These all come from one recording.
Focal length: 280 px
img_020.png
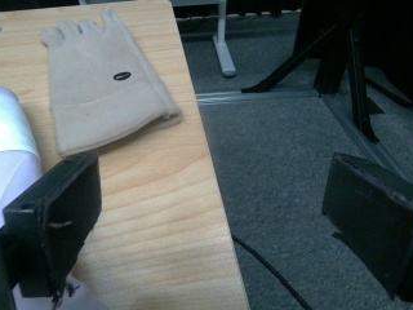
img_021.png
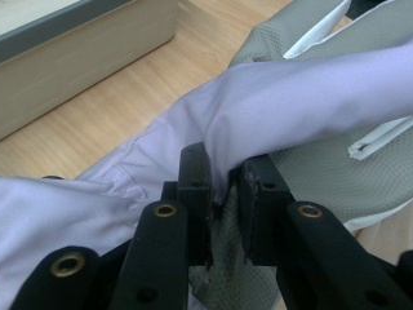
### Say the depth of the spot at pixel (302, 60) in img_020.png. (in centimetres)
127.4

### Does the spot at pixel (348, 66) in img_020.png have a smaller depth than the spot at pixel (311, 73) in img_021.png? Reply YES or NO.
NO.

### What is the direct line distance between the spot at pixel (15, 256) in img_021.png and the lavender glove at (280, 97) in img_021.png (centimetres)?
17.0

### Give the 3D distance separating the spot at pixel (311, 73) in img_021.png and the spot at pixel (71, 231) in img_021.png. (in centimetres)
16.0

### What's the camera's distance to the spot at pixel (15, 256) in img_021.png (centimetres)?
15.7

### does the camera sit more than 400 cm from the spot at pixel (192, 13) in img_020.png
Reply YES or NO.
NO.

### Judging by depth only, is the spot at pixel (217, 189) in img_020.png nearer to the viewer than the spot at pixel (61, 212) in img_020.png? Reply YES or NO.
NO.

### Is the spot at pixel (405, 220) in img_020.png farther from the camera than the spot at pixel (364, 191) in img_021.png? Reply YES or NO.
NO.

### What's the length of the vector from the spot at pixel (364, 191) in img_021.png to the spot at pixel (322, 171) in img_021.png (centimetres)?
1.6

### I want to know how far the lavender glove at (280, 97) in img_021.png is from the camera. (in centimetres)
8.6

